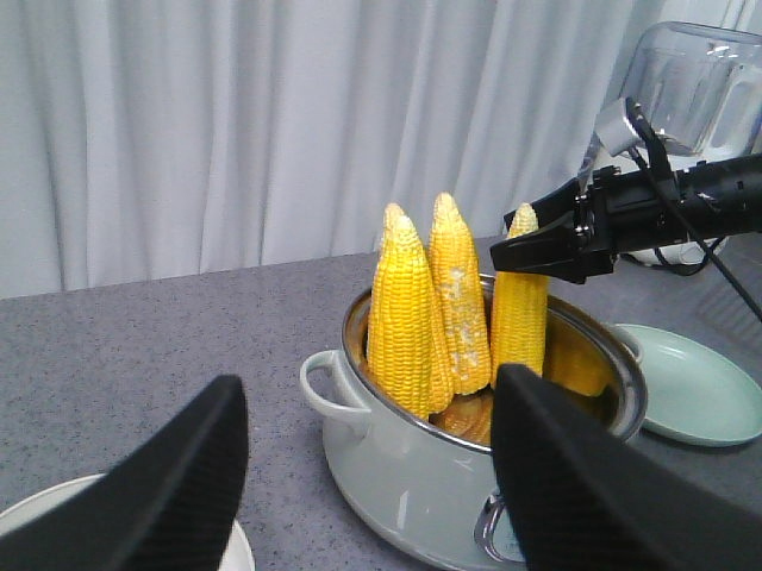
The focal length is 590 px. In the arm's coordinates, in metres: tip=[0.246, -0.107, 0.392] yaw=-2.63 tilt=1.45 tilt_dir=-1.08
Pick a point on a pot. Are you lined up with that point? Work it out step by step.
Pot: at (419, 482)
Where the gripper would land if it went straight down: below the picture
Offset right in the picture ≈ 0.071 m
Offset up in the picture ≈ 0.182 m
Picture right, in the arm's axes = (cos(yaw), sin(yaw)) = (cos(-2.63), sin(-2.63)) = (-0.872, -0.490)
Picture up, in the arm's axes = (-sin(yaw), cos(yaw)) = (0.490, -0.872)
Move = offset right × picture right + offset up × picture up = 0.071 × (-0.872, -0.490) + 0.182 × (0.490, -0.872) = (0.027, -0.193) m
Goal = tip + move = (0.246, -0.107) + (0.027, -0.193) = (0.273, -0.300) m
Length of the move = √(0.027² + (-0.193)²) = 0.195 m
Lined up (within 0.02 m)? 0.195 ≥ 0.02, so no
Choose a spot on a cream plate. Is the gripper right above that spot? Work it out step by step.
Cream plate: at (32, 506)
Where the gripper would land if it went straight down: below the picture
Offset right in the picture ≈ -0.193 m
Offset up in the picture ≈ 0.197 m
Picture right, in the arm's axes = (cos(yaw), sin(yaw)) = (cos(-2.63), sin(-2.63)) = (-0.872, -0.490)
Picture up, in the arm's axes = (-sin(yaw), cos(yaw)) = (0.490, -0.872)
Move = offset right × picture right + offset up × picture up = -0.193 × (-0.872, -0.490) + 0.197 × (0.490, -0.872) = (0.265, -0.077) m
Goal = tip + move = (0.246, -0.107) + (0.265, -0.077) = (0.511, -0.184) m
Length of the move = √(0.265² + (-0.077)²) = 0.276 m
Lined up (within 0.02 m)? 0.276 ≥ 0.02, so no
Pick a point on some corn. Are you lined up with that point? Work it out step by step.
Corn: at (454, 258)
Where the gripper would land if it went straight down: below the picture
Offset right in the picture ≈ 0.107 m
Offset up in the picture ≈ 0.366 m
Picture right, in the arm's axes = (cos(yaw), sin(yaw)) = (cos(-2.63), sin(-2.63)) = (-0.872, -0.490)
Picture up, in the arm's axes = (-sin(yaw), cos(yaw)) = (0.490, -0.872)
Move = offset right × picture right + offset up × picture up = 0.107 × (-0.872, -0.490) + 0.366 × (0.490, -0.872) = (0.086, -0.372) m
Goal = tip + move = (0.246, -0.107) + (0.086, -0.372) = (0.332, -0.479) m
Length of the move = √(0.086² + (-0.372)²) = 0.382 m
Lined up (within 0.02 m)? 0.382 ≥ 0.02, so no
